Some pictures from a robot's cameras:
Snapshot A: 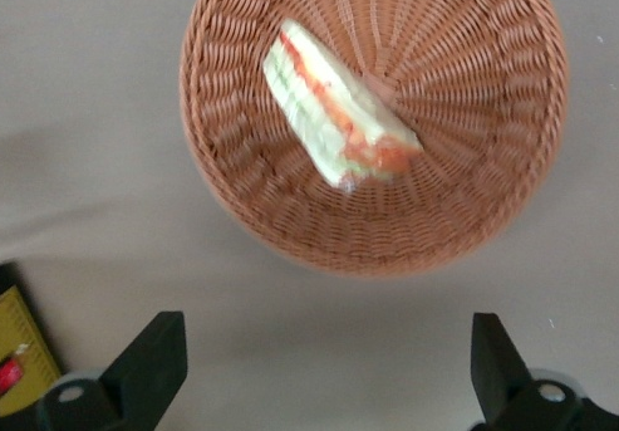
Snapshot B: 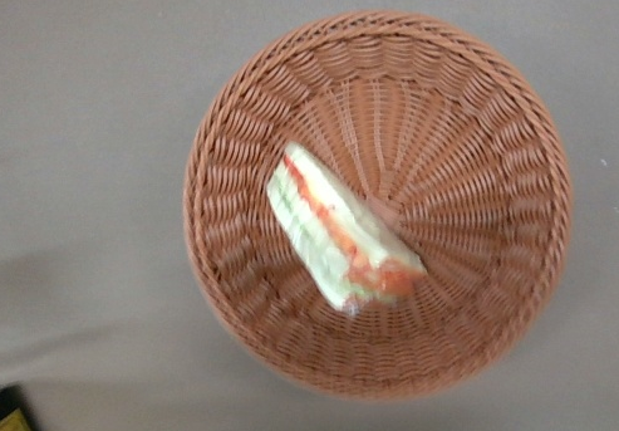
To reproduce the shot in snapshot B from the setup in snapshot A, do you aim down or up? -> Up.
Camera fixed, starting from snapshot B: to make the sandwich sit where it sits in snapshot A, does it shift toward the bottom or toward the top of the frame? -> Toward the top.
